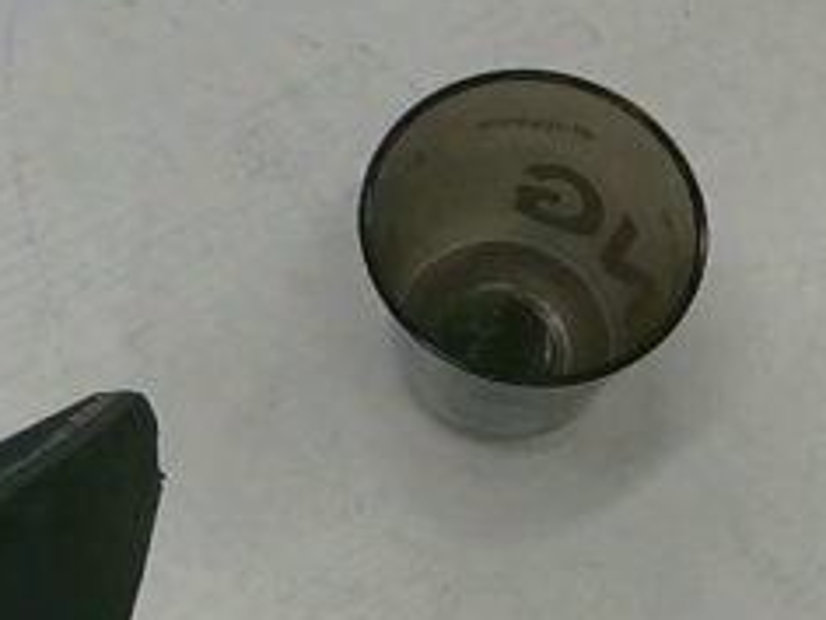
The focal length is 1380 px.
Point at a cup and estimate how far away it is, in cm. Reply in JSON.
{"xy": [533, 225], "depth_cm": 42.2}
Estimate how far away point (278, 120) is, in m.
0.454
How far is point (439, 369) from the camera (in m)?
0.346
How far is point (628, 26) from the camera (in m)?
0.490
